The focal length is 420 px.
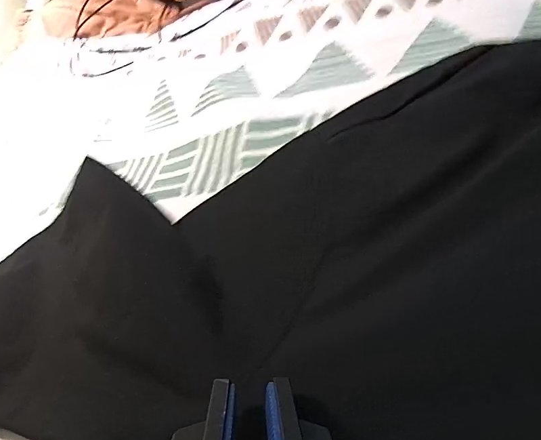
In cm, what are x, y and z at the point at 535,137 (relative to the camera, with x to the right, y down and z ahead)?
(10.4, -3.6, 14.0)

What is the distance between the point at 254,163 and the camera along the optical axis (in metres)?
0.23

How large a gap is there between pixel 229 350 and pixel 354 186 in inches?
3.09

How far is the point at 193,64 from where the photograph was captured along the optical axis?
1.141 ft

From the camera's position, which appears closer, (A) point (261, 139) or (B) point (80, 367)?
(B) point (80, 367)

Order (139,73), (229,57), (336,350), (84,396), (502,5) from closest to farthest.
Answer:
(336,350) → (84,396) → (502,5) → (229,57) → (139,73)

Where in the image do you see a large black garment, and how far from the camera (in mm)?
(479, 239), 129 mm

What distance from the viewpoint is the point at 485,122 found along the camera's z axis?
15.5 centimetres

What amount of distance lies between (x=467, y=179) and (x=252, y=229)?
88 mm

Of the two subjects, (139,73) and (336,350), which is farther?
(139,73)

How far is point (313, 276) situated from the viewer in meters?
0.15

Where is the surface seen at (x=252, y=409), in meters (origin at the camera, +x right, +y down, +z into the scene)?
(-0.006, 0.061, 0.125)

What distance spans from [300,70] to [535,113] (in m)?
0.16

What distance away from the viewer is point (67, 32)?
1.726ft

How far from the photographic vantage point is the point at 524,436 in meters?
0.09

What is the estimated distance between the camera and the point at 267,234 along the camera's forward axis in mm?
168

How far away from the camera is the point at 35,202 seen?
365 millimetres

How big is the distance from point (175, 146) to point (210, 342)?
173 mm
